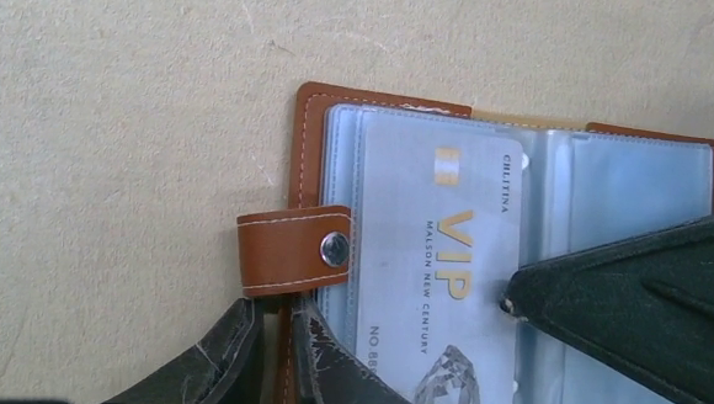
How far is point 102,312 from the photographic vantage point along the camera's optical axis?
0.443ft

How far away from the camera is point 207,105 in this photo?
0.148 metres

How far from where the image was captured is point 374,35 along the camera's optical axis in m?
0.168

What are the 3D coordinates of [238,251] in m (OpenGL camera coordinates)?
(-0.034, -0.014, -0.149)

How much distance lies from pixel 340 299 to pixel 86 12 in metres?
0.105

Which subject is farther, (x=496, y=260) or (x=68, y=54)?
(x=496, y=260)

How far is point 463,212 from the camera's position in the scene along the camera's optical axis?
6.38 inches

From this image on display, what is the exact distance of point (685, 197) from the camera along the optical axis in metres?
0.189

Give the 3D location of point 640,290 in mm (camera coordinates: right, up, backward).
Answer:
(73, -23, -143)

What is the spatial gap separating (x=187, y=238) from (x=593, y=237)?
127mm

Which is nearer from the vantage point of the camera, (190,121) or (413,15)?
(190,121)

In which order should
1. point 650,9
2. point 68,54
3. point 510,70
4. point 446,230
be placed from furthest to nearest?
point 650,9
point 510,70
point 446,230
point 68,54

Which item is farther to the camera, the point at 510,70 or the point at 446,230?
the point at 510,70

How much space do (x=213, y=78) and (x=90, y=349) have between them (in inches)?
3.23

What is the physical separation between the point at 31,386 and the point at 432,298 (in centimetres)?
11.2

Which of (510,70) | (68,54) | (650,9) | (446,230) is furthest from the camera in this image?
(650,9)

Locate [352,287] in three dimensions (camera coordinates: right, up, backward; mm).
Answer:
(-2, -24, -149)

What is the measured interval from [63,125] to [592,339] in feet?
0.499

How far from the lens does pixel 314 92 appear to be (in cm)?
15.7

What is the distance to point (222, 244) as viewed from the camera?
0.484ft

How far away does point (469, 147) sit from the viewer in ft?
0.537

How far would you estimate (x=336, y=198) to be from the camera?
14.9cm

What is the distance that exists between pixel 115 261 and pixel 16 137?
0.041 metres
